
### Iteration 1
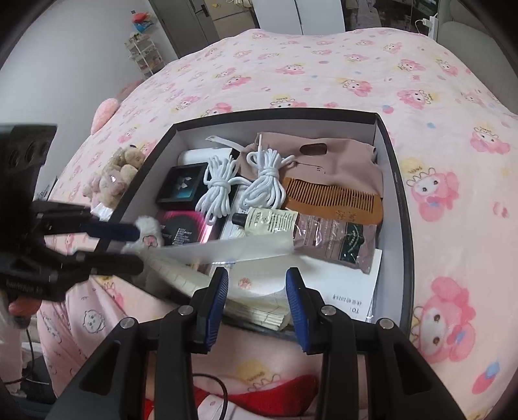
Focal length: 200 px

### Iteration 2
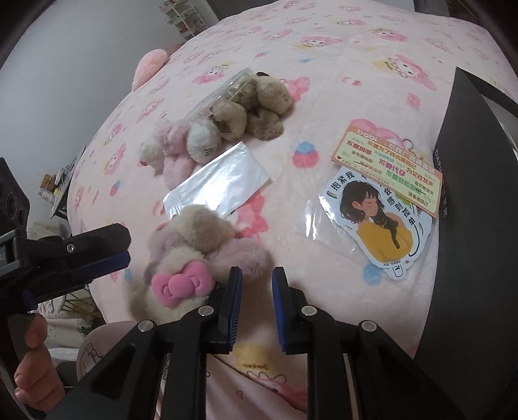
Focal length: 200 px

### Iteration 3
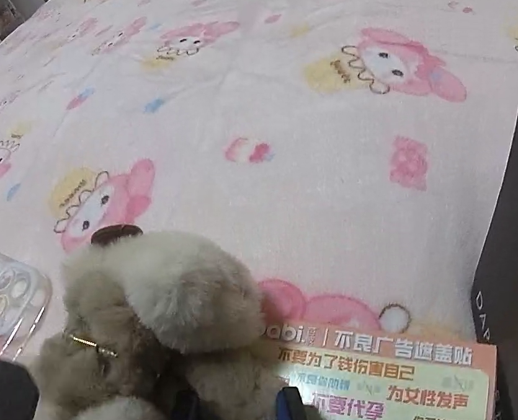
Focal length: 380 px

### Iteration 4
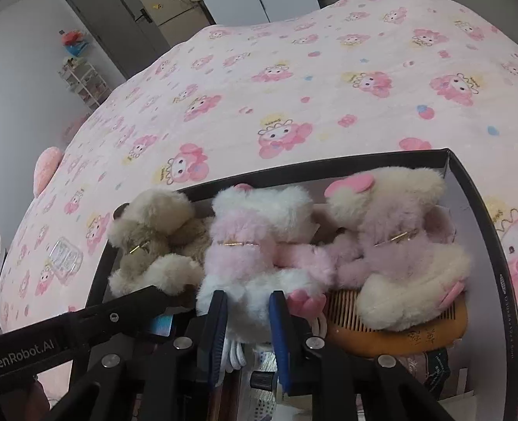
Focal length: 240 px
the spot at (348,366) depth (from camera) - 6.1 centimeters.
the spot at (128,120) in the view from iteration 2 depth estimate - 41.8 centimeters.
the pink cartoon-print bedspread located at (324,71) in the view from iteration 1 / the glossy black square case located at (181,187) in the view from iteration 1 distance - 49.1 centimeters.
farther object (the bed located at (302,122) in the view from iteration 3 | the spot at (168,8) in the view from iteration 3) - The spot at (168,8) in the view from iteration 3.
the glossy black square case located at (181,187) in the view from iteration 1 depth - 28.1 centimeters.
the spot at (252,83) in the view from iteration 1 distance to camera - 43.8 centimeters.
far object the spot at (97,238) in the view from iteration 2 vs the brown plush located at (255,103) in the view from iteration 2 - The brown plush located at (255,103) in the view from iteration 2.
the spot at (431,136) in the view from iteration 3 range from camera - 18.8 centimeters.
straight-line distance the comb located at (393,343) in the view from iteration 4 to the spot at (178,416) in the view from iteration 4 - 13.7 centimeters.
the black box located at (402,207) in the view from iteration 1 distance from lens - 12.6 centimeters.
